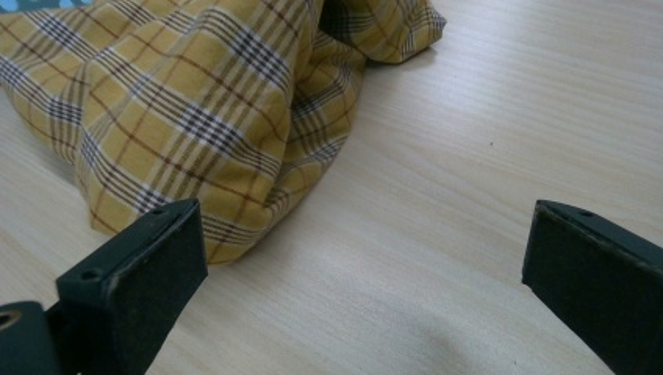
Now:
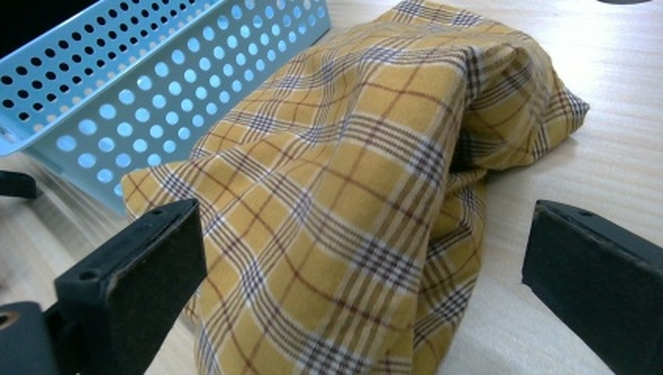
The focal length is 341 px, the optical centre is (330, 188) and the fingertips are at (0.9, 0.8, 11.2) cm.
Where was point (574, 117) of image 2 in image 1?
[435, 28]
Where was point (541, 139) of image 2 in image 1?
[409, 42]
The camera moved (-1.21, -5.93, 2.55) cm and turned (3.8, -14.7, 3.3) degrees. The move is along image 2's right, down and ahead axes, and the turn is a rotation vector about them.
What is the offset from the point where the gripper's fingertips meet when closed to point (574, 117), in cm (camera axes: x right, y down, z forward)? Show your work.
Match in image 1: (435, 28)
Lens distortion: small
With the camera's turn undone = (435, 28) rotated by (-3.8, 14.7, -3.3) degrees = (526, 29)
Disparity in y = 29 - 117 = -88 px
Pixels from centre = 29 - 188 = -159 px
Depth = (focal length * move down - pixels from centre * move ahead) / disparity = (341 * (-5.93) - (-159) * 2.55) / (-88) = (-2022.13 - (-405.45)) / (-88) = -1616.68 / (-88) = 18.4 cm
Right of the camera: about 13.4 cm
Down from the camera: about -3.9 cm
From the fingertips = (right, down, depth) - fingertips = (13.4, -3.9, 18.4) - (0.9, 0.8, 11.2) = (12.5, -4.7, 7.2) cm
Between the fingers? no
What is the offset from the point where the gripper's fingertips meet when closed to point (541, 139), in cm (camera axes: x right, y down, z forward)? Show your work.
Match in image 1: (409, 42)
Lens distortion: small
With the camera's turn undone = (409, 42) rotated by (-3.8, 14.7, -3.3) degrees = (497, 49)
Disparity in y = 49 - 139 = -90 px
Pixels from centre = 49 - 188 = -139 px
Depth = (focal length * move down - pixels from centre * move ahead) / disparity = (341 * (-5.93) - (-139) * 2.55) / (-90) = (-2022.13 - (-354.45)) / (-90) = -1667.68 / (-90) = 18.5 cm
Right of the camera: about 11.6 cm
Down from the camera: about -2.7 cm
From the fingertips = (right, down, depth) - fingertips = (11.6, -2.7, 18.5) - (0.9, 0.8, 11.2) = (10.7, -3.5, 7.3) cm
Between the fingers? no
